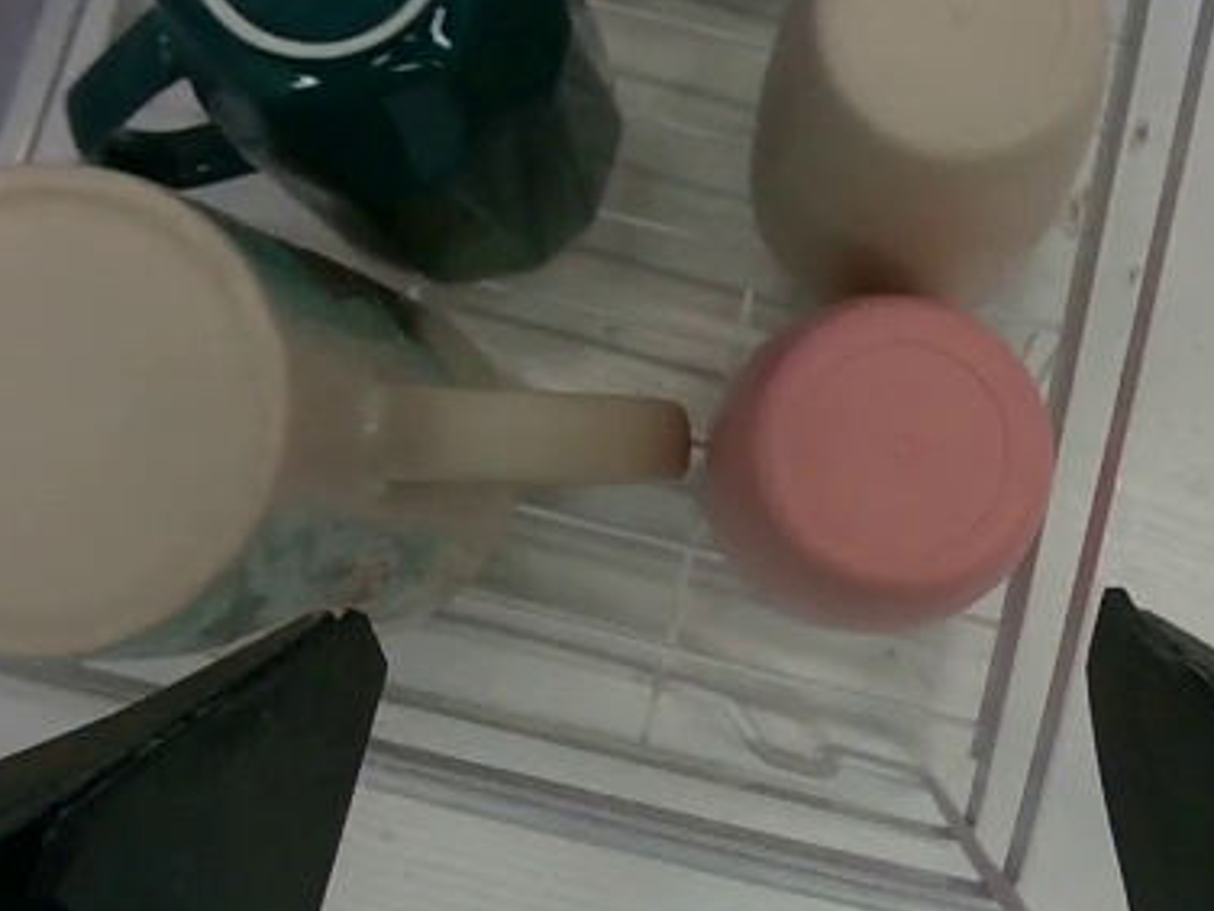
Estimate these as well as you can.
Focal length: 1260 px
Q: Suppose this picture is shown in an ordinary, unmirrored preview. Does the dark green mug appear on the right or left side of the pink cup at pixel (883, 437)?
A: left
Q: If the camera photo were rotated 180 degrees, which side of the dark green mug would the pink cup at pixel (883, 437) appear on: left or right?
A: left
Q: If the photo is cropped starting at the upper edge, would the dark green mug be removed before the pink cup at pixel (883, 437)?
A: yes
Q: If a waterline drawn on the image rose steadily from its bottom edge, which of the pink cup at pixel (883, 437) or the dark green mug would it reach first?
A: the pink cup
